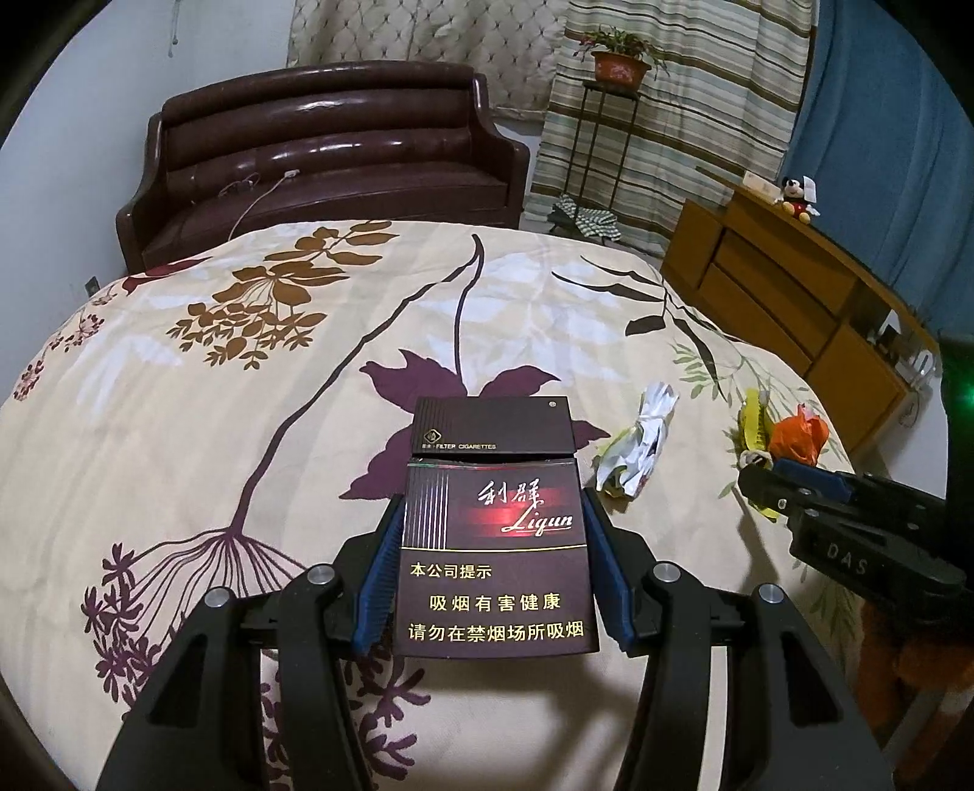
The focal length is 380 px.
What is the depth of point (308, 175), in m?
1.347
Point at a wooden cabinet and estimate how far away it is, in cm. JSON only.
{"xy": [791, 304], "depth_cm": 100.8}
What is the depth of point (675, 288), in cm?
166.4
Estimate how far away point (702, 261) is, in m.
1.436
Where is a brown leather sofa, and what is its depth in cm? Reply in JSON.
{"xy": [329, 158], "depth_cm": 138.9}
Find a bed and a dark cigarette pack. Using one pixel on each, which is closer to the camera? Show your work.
Bed: pixel (182, 426), depth: about 15.2 cm
Dark cigarette pack: pixel (496, 547), depth: about 10.0 cm
Depths: 10.0 < 15.2
Answer: dark cigarette pack
